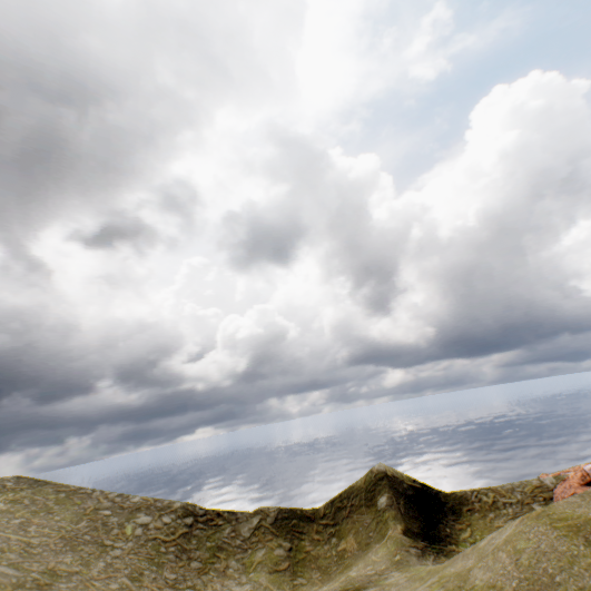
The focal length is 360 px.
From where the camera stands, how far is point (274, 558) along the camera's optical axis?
2391 centimetres

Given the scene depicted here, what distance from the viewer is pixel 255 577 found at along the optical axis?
2214 cm

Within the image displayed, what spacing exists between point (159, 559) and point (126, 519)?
4.86 metres

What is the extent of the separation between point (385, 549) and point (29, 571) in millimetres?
19559

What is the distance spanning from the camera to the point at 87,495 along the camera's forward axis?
92.2ft

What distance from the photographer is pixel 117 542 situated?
2321cm

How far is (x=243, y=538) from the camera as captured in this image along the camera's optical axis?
25.9 metres

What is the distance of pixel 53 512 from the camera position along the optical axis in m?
25.1

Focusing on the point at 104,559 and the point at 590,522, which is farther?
the point at 104,559

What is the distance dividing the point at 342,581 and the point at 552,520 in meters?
12.8

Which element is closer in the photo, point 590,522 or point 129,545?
point 590,522

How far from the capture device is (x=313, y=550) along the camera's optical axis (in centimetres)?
2467

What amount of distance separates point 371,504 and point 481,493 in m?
9.08

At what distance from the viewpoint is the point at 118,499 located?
1110 inches

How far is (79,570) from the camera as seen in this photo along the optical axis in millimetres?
19168

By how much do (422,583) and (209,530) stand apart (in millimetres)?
19050

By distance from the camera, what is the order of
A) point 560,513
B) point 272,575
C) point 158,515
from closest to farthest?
point 560,513 < point 272,575 < point 158,515

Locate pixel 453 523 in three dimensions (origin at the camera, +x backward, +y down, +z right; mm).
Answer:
(-24995, 16397, 11172)

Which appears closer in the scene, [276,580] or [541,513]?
[541,513]

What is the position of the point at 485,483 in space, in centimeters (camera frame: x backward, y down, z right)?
(-7684, 4145, 4117)

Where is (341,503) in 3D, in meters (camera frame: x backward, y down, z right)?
(-27.70, 16.67, 3.55)

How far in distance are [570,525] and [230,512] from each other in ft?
83.9

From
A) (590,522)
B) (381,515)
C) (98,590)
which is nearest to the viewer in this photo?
(590,522)
